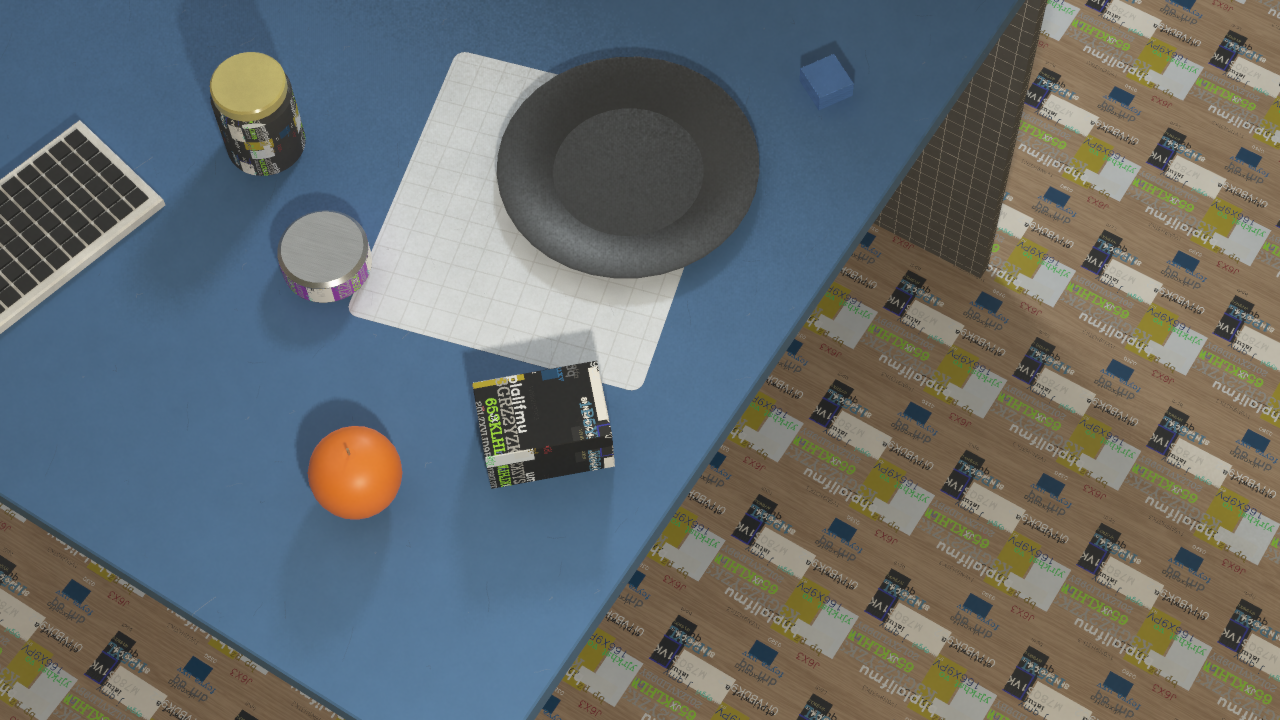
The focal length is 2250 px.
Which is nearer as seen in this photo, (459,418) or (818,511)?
(459,418)

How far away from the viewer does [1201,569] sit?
261.8 centimetres

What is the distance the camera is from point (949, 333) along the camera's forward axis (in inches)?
109.12

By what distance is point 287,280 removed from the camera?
6.879ft

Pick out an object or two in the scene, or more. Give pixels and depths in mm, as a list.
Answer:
- can [324, 256]: 2090 mm
- jar [257, 114]: 2084 mm

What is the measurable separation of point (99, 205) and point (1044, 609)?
1.167 meters

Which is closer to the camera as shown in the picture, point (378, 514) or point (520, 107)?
point (378, 514)

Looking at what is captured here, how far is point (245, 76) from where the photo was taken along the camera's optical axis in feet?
6.886

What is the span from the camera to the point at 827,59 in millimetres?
2195

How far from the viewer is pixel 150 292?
211.8cm

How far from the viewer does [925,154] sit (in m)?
2.653

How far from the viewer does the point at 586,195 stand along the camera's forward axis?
7.056 ft

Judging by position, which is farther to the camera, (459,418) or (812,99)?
(812,99)

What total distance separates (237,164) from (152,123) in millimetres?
109

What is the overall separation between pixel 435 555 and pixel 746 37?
0.623 meters

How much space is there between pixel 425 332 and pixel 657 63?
1.185ft

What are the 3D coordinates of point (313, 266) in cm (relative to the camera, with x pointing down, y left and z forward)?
(-8.7, 30.2, 208.6)

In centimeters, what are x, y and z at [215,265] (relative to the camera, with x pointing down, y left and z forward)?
(-8.9, 40.1, 213.0)
